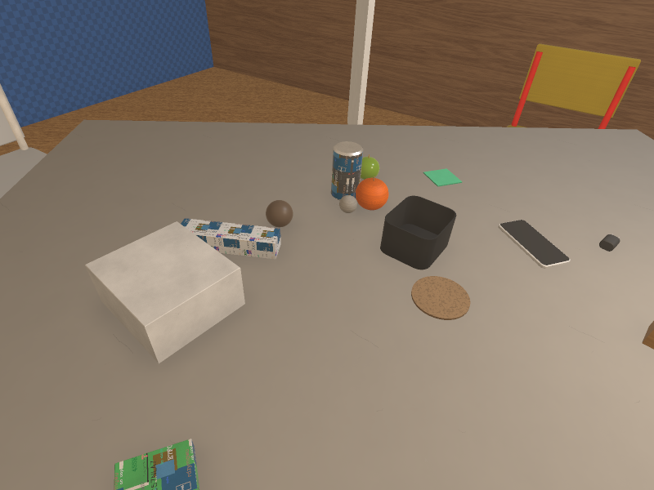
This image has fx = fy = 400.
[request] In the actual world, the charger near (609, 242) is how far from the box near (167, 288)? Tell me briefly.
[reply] That's roughly 33.1 in.
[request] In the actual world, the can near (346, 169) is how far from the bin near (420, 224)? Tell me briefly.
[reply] That's roughly 7.9 in.
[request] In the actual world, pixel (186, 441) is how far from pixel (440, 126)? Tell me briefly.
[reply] That's roughly 45.6 in.
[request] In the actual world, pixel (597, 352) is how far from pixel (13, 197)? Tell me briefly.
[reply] That's roughly 46.5 in.
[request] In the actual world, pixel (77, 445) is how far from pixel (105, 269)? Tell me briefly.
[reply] That's roughly 9.4 in.
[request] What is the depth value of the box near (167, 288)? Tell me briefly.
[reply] 22.6 in.
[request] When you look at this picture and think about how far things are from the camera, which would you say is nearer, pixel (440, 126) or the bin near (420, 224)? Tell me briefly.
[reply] The bin near (420, 224) is in front.
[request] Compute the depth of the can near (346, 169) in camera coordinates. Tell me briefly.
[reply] Looks like 34.2 in.
